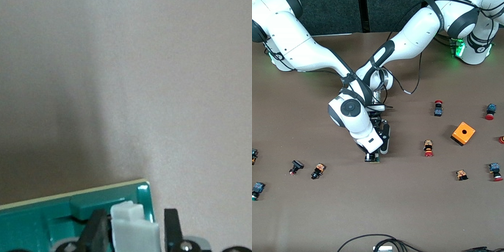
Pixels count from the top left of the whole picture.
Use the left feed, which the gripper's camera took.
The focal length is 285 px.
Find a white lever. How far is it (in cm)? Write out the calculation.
Position in the image: (135, 247)
Edge pixels: (113, 244), (160, 238)
Apparent span = √((160 − 113)² + (244 − 238)²) = 47 px
Actual span ≈ 2.5 cm
Depth = focal length × actual span / apparent span = 285 × 2.5 / 47 = 15.2 cm
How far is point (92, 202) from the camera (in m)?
0.17
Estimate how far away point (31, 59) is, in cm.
20.6
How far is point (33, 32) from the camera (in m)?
0.21
